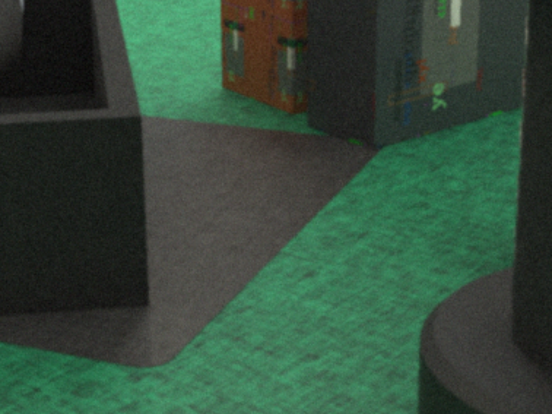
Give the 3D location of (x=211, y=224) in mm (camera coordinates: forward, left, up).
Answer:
(582, 28, -8)

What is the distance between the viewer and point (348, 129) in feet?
2.254

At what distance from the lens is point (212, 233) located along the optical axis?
22.55 inches

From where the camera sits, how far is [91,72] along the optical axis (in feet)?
2.505

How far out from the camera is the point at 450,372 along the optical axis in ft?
1.259

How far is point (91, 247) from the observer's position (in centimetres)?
49.2

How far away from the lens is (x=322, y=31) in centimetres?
68.5

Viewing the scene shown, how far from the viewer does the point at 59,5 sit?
0.747m

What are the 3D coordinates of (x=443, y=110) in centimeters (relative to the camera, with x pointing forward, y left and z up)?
(70.1, -8.7, 5.0)

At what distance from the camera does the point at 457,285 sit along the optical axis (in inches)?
20.54

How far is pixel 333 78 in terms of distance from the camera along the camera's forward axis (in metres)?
0.686
